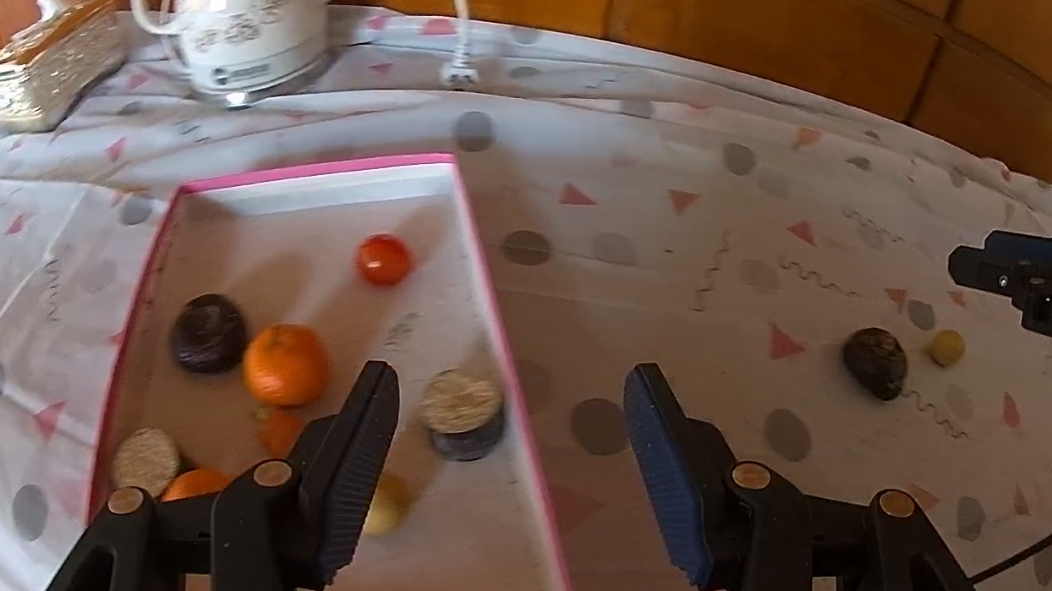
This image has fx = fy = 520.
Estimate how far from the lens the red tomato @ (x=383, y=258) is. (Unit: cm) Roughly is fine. 27
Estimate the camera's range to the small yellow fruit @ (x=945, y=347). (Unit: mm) 263
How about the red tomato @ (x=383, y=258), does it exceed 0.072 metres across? No
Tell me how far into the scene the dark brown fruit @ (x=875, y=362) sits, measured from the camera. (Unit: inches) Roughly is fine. 10
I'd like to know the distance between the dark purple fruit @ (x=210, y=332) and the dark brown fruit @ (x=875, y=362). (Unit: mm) 364
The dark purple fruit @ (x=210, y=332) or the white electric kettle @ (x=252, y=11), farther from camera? white electric kettle
